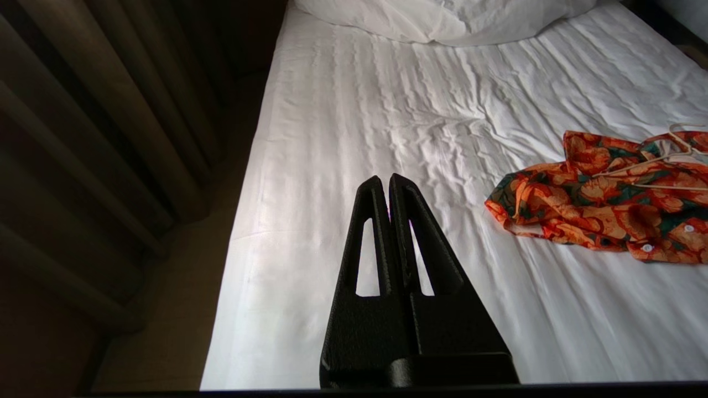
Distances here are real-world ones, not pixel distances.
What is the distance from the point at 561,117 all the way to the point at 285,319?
0.763 meters

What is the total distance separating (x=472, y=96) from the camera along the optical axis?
927mm

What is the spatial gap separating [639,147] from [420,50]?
2.149 feet

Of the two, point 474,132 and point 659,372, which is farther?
point 474,132

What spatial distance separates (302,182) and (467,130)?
411 millimetres

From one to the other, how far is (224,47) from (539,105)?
1.738 m

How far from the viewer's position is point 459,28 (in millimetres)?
1039

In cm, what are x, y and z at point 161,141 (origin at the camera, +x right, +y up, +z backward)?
(-59.1, 19.0, -109.3)

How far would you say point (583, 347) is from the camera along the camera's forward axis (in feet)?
1.659

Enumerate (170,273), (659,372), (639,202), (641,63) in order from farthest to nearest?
(170,273) > (641,63) > (639,202) > (659,372)

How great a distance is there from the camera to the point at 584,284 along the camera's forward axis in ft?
1.862

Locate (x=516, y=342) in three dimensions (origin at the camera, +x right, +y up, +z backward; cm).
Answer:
(24.2, -20.7, -51.9)

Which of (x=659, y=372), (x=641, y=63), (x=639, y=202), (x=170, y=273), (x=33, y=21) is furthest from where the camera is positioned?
(x=170, y=273)

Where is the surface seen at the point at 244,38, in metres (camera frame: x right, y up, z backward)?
(-0.633, 0.961, -2.076)

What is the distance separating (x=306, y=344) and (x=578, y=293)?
1.427 feet

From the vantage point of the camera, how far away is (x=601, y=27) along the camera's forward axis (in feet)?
3.463

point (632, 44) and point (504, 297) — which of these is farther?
point (632, 44)

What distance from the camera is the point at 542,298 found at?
55.9 centimetres

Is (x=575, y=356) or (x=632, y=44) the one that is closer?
(x=575, y=356)

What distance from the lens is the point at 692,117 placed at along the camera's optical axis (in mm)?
772

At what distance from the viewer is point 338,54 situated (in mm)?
1137

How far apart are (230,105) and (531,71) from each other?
1.635 m

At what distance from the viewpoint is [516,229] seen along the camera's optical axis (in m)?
0.643
